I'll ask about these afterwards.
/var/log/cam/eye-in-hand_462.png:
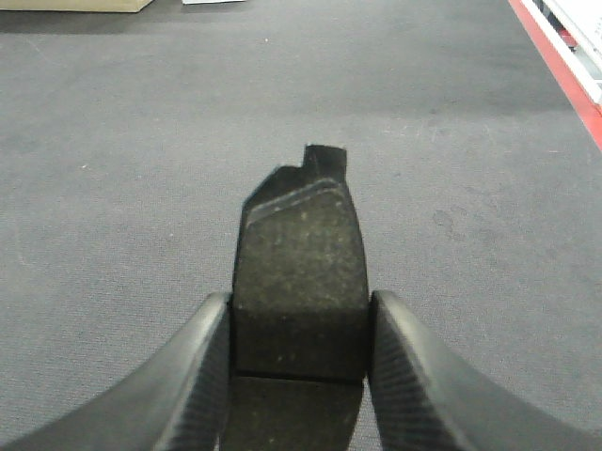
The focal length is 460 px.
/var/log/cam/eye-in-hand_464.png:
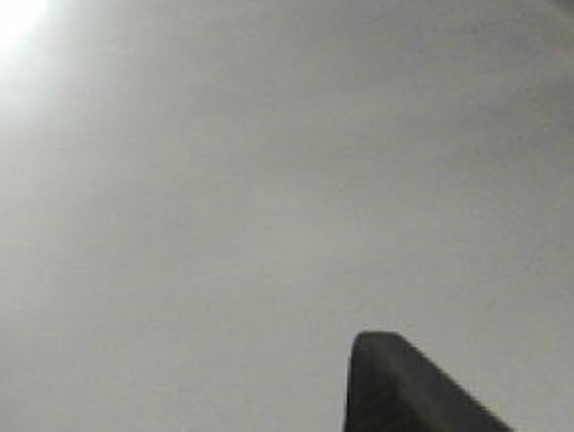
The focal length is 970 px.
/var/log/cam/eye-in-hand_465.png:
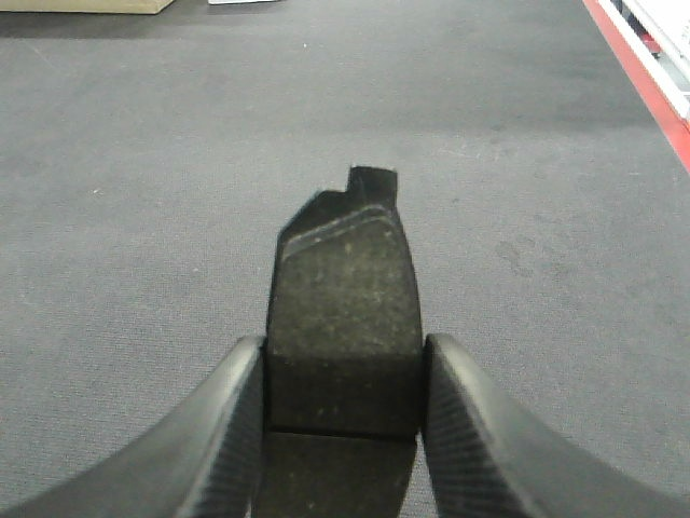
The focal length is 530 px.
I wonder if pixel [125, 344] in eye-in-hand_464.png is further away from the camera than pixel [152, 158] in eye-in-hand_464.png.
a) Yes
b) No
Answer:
b
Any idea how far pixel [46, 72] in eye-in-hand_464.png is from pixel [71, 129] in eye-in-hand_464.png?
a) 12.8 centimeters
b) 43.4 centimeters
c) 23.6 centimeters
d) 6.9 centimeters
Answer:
c
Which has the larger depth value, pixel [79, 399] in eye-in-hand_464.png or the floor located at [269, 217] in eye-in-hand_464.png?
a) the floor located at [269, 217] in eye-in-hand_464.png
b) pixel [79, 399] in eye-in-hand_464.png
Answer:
a
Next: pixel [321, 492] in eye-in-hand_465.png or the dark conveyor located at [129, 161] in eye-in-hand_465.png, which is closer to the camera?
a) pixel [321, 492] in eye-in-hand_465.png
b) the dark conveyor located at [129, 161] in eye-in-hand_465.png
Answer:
a
